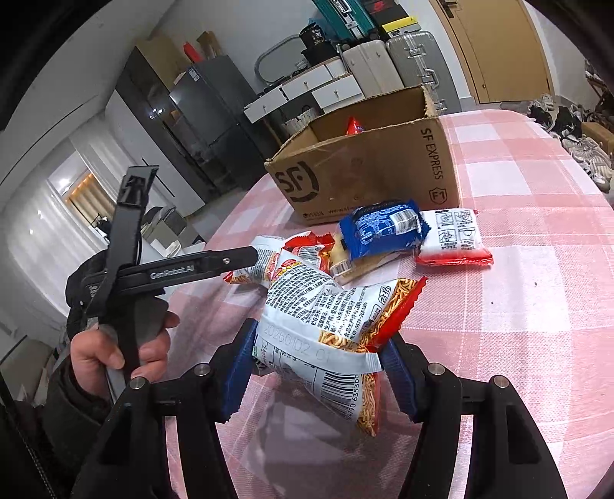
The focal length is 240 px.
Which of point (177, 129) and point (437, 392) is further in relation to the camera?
point (177, 129)

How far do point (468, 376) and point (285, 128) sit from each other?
2.029 meters

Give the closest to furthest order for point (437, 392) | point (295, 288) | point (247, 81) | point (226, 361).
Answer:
point (437, 392)
point (226, 361)
point (295, 288)
point (247, 81)

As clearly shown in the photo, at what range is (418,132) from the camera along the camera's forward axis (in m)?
0.161

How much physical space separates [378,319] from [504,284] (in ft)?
0.413

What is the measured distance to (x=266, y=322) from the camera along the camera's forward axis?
0.109 m

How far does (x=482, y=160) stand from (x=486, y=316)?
229mm

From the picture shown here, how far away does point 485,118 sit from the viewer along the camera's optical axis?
30.3cm

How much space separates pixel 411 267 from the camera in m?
0.195

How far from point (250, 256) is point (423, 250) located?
0.476 feet

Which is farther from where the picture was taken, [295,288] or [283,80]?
[283,80]

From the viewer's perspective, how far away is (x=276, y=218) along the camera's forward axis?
0.423 m

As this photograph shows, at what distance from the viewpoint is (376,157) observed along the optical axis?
0.197m

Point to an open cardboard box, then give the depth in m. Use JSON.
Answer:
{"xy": [368, 169], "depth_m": 0.211}

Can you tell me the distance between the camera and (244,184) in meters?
2.230

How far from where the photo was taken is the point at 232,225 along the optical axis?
0.520 meters

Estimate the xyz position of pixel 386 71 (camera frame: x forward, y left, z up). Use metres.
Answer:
(1.129, -0.453, 1.283)

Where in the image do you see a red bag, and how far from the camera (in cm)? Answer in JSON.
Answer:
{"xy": [354, 127], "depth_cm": 28.4}

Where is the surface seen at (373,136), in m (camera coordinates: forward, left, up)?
(0.181, -0.048, 0.112)

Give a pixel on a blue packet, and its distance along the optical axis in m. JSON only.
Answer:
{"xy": [383, 227], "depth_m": 0.173}
